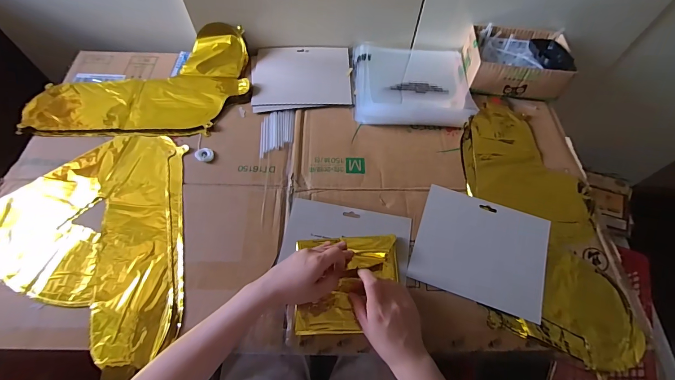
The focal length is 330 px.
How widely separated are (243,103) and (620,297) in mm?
707

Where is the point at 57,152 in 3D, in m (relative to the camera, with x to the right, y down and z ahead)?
(-0.502, -0.066, 0.589)

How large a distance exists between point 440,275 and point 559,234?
210mm

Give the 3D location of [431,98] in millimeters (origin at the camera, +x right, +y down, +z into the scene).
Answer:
(185, -181, 649)

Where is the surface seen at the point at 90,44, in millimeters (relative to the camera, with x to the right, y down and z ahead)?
(-762, -450, 1016)

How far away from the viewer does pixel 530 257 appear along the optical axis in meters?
0.510

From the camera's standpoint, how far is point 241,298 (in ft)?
1.326

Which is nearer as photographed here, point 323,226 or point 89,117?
point 323,226

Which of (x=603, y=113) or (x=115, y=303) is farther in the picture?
(x=603, y=113)

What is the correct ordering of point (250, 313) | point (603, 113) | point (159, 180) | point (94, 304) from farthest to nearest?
point (603, 113)
point (159, 180)
point (94, 304)
point (250, 313)

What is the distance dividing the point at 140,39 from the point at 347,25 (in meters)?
0.879

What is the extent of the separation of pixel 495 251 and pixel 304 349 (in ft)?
1.068

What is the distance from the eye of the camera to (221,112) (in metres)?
0.632

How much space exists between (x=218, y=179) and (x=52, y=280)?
0.275 m

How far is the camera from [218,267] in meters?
0.496

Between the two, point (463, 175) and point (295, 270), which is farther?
point (463, 175)

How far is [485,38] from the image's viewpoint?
683 millimetres

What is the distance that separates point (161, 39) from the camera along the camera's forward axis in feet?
4.006

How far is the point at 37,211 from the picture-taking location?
52.1 centimetres

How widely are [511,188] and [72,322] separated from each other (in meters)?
0.701

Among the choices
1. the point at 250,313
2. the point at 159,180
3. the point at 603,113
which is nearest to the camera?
the point at 250,313

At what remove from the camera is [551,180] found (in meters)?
0.566

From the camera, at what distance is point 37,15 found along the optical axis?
0.875 meters
